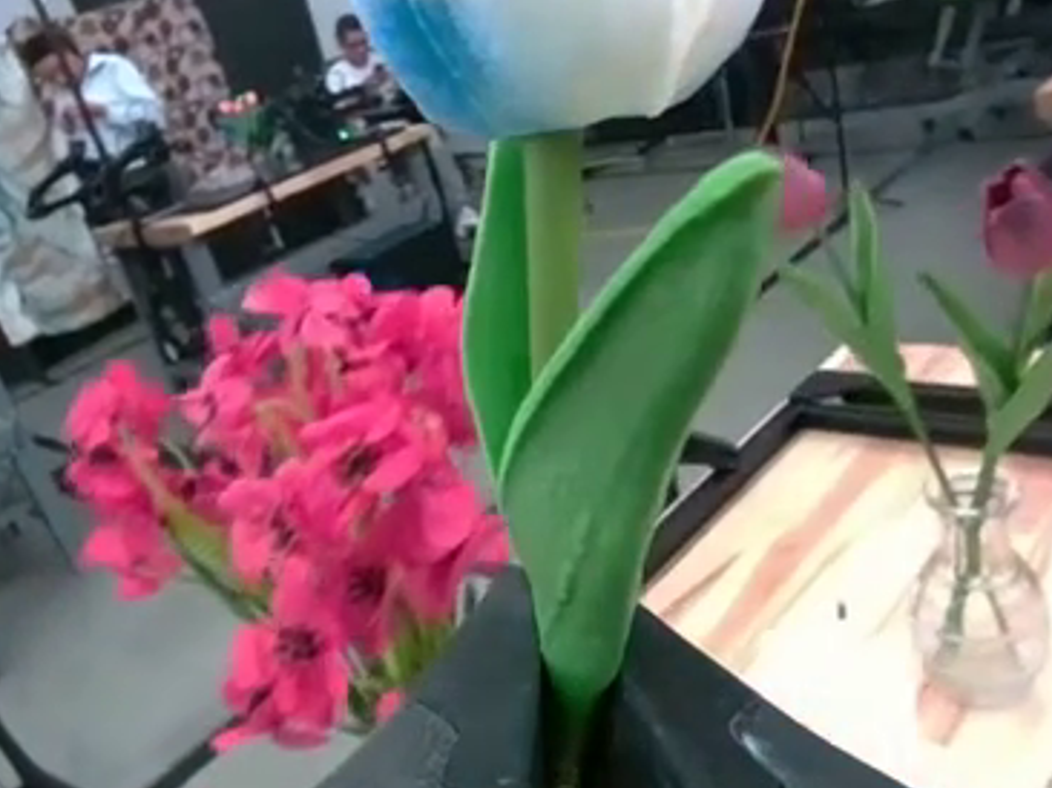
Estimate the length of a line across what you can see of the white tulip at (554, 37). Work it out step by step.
Real size ≈ 3.3 cm
Edge pixels: (375, 37), (743, 37)
Size in the image = 743 - 375 = 368 px
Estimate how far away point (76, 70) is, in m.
3.529
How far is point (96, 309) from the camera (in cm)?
386.7
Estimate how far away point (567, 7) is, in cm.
7.4
